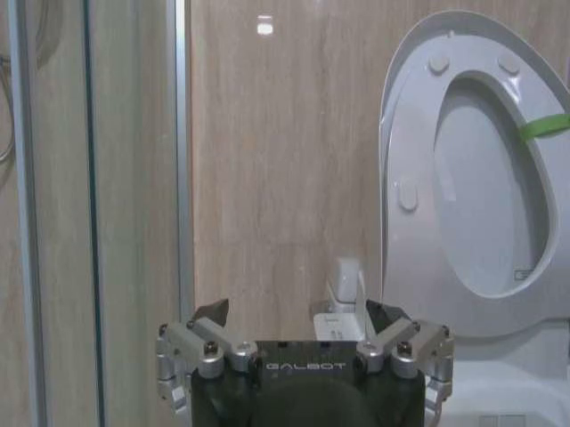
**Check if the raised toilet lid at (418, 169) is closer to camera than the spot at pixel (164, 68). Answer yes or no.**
Yes

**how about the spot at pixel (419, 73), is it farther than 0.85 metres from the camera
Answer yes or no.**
No

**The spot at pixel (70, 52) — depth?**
About 74.3 centimetres

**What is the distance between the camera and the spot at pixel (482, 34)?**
About 55.7 centimetres

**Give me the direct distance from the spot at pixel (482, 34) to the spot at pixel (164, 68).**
About 71.5 centimetres

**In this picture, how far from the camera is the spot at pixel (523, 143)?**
About 52.5 centimetres

